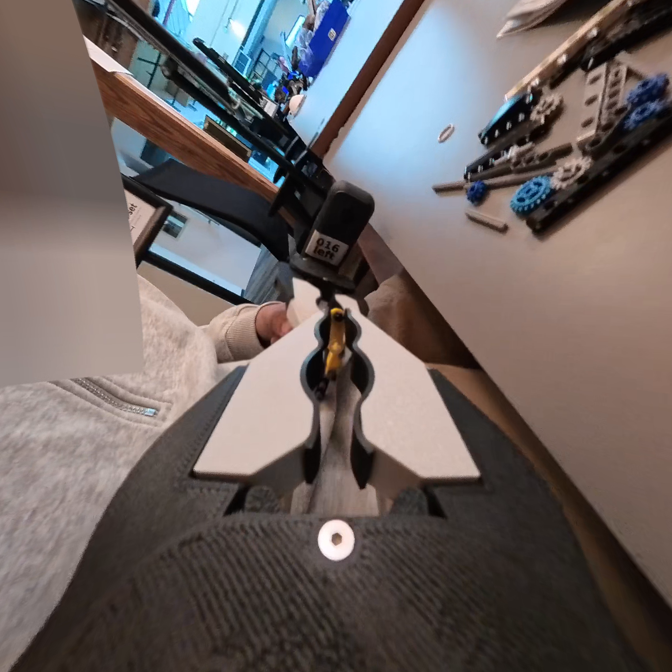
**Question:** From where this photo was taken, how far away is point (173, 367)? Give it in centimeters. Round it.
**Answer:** 24 centimetres

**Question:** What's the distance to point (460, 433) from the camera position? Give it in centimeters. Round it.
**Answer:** 7 centimetres

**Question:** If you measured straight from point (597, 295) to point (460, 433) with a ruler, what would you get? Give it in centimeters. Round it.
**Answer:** 10 centimetres

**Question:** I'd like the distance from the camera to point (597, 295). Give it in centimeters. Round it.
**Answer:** 12 centimetres

